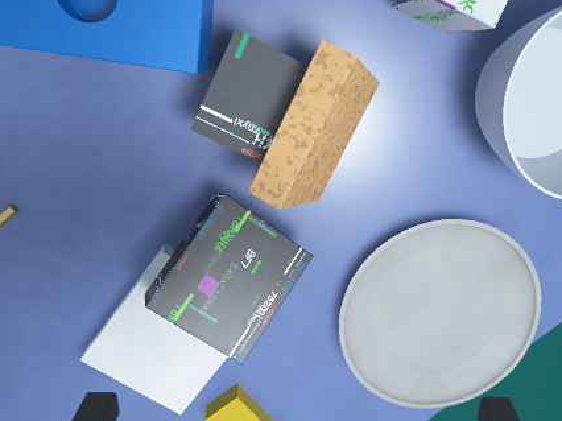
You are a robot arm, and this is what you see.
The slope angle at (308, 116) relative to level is 26 deg.
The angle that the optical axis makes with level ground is 73 deg.
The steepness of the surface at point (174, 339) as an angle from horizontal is 0 deg.
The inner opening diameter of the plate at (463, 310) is 0.133 m.
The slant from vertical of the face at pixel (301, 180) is 26 deg.
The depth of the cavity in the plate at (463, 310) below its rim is 0.009 m.
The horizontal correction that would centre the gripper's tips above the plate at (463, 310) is 0.136 m.
